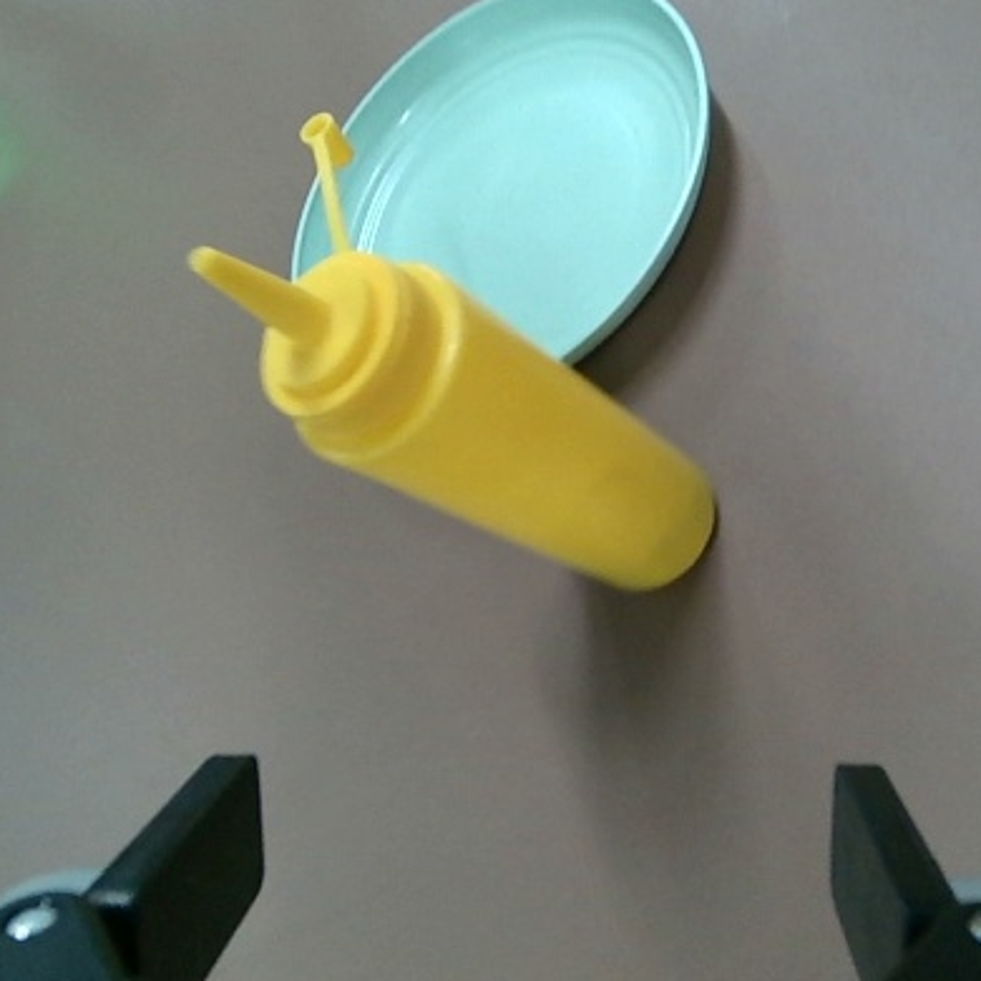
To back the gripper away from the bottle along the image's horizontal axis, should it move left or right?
Right
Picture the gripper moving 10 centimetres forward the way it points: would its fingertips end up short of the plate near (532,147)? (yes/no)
Yes
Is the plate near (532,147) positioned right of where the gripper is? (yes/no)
No
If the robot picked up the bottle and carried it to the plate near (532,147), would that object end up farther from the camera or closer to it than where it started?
Farther
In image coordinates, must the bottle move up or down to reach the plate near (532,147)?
Up
